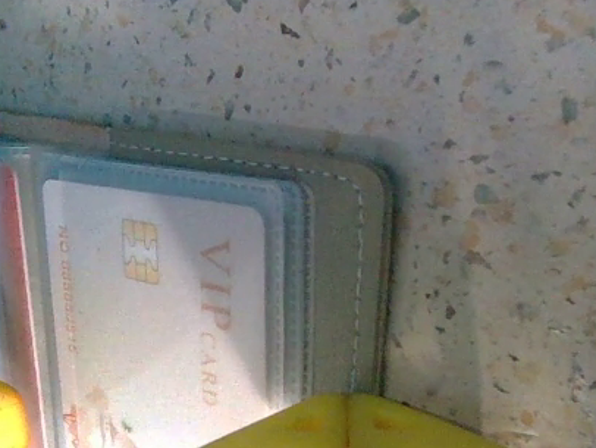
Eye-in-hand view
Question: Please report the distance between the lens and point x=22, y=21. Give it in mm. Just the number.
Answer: 131

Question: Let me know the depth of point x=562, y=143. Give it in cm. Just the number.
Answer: 7.2

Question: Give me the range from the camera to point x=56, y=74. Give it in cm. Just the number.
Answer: 12.7

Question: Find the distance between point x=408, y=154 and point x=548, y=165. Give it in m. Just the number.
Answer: 0.020

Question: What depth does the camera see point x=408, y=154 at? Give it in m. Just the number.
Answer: 0.085

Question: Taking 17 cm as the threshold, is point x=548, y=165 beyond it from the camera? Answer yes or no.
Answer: No

